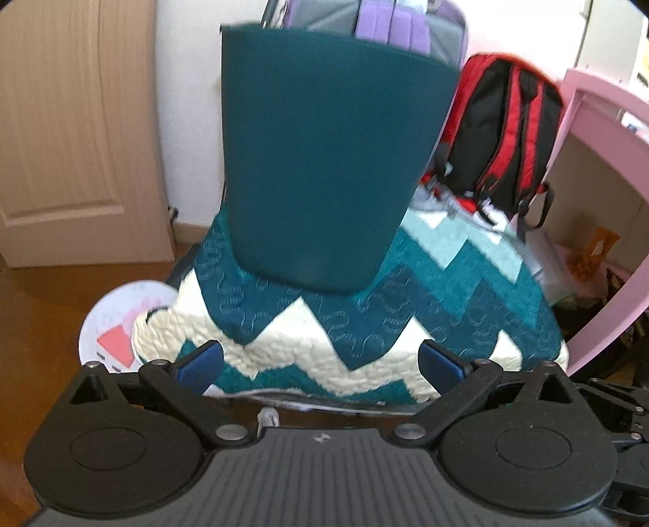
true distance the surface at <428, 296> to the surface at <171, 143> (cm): 73.5
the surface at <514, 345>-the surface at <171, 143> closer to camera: surface at <514, 345>
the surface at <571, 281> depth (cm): 68.1
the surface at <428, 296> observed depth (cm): 42.0
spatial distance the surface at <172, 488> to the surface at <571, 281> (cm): 100.6
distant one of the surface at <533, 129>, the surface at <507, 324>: surface at <533, 129>
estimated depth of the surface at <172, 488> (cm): 3.8
